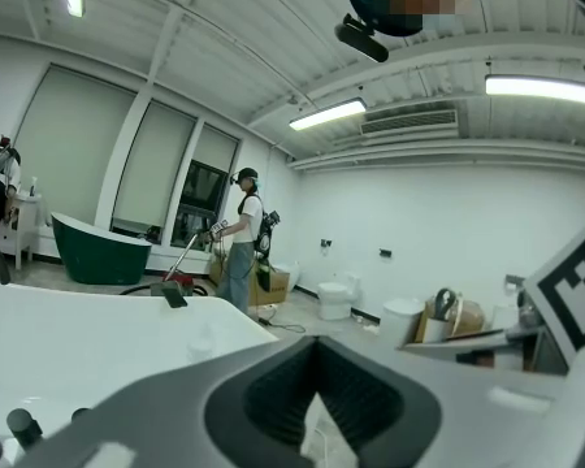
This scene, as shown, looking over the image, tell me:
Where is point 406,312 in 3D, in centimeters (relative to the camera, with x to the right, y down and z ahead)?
(107.0, 75.1, 159.9)

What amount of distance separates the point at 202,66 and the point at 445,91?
2853mm

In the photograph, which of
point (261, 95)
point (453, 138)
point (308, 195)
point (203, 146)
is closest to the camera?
point (453, 138)

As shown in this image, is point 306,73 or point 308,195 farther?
point 308,195

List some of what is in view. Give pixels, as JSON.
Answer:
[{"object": "tub", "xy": [85, 349]}]

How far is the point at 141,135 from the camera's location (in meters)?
2.306

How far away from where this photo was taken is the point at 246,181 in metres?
1.806

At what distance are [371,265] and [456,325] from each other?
5.071ft

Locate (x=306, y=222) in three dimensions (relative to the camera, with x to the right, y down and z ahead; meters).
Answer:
(0.262, -0.215, 3.754)

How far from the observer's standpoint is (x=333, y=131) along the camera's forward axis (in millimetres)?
2924

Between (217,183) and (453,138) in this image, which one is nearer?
(453,138)

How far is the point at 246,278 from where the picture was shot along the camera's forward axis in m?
1.825

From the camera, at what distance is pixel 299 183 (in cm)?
411.1

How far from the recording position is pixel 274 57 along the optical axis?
172.9 centimetres

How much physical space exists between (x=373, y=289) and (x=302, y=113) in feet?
9.153

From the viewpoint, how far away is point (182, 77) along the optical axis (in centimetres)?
213.8

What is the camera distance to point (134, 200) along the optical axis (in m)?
2.411

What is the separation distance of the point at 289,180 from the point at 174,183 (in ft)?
6.986
